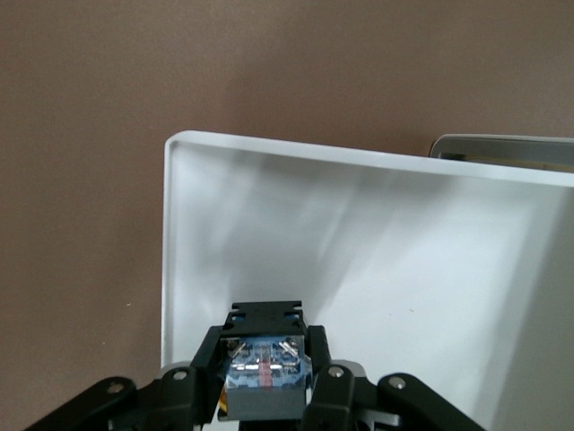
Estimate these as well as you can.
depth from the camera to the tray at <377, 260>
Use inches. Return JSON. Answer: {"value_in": 7.4}
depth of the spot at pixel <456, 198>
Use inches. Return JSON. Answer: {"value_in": 7.1}
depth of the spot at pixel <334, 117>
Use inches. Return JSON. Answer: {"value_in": 9.4}
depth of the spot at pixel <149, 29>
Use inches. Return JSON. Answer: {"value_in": 7.9}
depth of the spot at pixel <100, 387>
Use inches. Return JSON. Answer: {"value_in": 4.2}
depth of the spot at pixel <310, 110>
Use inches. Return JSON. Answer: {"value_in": 9.2}
